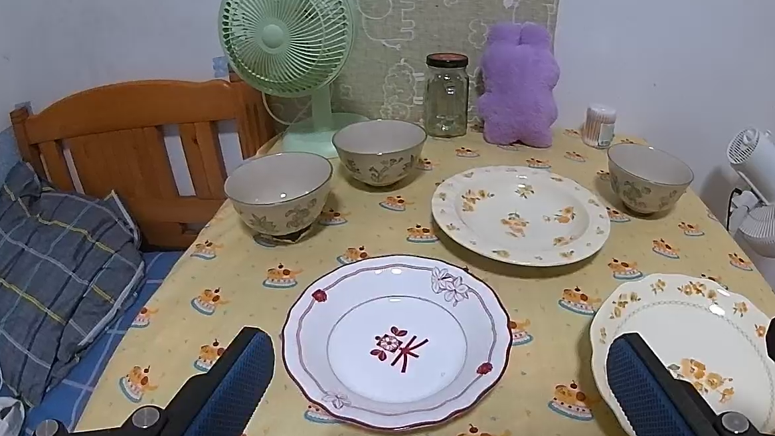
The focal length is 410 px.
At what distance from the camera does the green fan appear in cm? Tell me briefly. 47.5 cm or so.
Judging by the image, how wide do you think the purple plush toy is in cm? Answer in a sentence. I'd say 11.9 cm.
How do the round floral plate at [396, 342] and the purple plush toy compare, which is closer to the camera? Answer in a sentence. It's the round floral plate.
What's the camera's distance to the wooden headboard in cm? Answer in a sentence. I'd say 75.1 cm.
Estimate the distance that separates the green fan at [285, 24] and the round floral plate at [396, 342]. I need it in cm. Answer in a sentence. The distance is about 42.3 cm.
